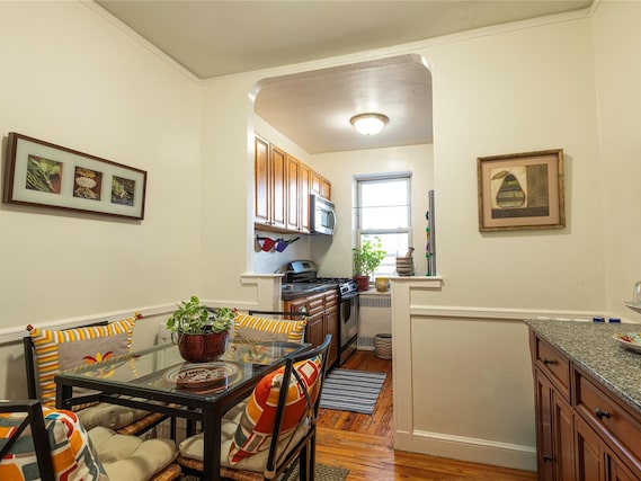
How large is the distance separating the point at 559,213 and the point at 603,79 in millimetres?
751

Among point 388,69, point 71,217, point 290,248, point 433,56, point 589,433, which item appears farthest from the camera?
point 290,248

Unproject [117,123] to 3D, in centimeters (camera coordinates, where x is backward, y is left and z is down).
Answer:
(-211, 122, -70)

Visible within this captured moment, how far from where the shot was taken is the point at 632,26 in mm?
1516

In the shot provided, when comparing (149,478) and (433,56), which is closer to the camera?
(149,478)

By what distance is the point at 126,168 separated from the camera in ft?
6.97

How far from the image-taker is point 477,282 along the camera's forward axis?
2065mm

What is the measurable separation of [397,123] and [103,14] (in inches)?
107

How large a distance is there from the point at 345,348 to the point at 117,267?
2.75 meters

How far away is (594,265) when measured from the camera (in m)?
1.85

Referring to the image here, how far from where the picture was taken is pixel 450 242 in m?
2.13

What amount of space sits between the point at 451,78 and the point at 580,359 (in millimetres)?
1808

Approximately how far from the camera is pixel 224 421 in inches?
62.5

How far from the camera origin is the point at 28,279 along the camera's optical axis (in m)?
1.67

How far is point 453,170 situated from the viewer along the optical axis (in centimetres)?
213

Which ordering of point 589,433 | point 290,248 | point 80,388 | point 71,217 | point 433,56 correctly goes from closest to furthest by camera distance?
point 589,433 < point 80,388 < point 71,217 < point 433,56 < point 290,248

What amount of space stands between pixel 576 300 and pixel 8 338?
284 centimetres

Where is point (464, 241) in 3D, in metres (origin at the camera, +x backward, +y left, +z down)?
(-2.09, -0.90, 0.01)

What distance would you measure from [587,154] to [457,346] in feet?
4.39

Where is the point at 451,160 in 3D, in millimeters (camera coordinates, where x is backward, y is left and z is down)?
(-2139, -833, -507)

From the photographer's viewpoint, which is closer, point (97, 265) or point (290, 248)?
point (97, 265)

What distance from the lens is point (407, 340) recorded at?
86.4 inches

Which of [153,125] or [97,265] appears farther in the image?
[153,125]
